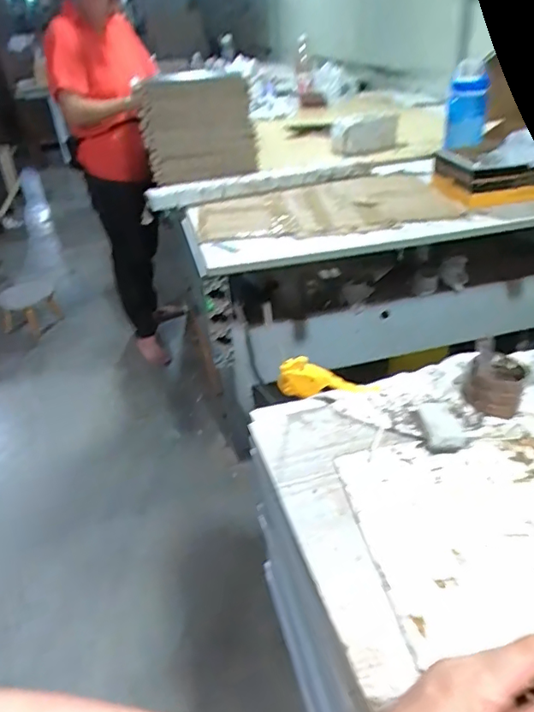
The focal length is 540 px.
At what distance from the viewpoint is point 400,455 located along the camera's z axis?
1.930 feet

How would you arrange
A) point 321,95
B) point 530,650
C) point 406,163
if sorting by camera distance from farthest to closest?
1. point 321,95
2. point 406,163
3. point 530,650

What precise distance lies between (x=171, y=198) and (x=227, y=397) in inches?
34.35

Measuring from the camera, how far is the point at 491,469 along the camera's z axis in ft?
1.849

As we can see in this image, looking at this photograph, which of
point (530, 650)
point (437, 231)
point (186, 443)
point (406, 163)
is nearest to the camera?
point (530, 650)

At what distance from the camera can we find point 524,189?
129.5cm

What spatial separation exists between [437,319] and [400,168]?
19.16 inches

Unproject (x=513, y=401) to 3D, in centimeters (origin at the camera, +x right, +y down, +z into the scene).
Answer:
(27.6, 5.1, 60.5)

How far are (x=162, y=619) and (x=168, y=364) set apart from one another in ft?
4.255

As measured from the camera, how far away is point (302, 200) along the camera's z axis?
4.772ft

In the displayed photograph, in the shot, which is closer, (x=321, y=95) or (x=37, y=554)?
(x=37, y=554)

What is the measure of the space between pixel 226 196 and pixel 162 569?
45.36 inches

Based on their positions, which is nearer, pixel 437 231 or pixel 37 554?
pixel 437 231

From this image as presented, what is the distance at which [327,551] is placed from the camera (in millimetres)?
496

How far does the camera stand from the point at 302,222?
50.55 inches

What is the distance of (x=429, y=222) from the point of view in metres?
1.275

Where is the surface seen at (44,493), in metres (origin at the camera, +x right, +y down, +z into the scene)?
(-0.838, 0.519, 2.036)

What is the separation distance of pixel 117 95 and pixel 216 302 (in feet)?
3.749

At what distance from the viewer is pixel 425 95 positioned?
2.596 metres

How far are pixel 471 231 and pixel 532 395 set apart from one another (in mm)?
711

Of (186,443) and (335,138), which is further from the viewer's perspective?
(186,443)

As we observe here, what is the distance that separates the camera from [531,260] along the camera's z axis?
169.3 centimetres

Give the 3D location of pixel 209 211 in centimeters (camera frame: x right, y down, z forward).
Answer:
(-16.2, -40.3, 150.9)
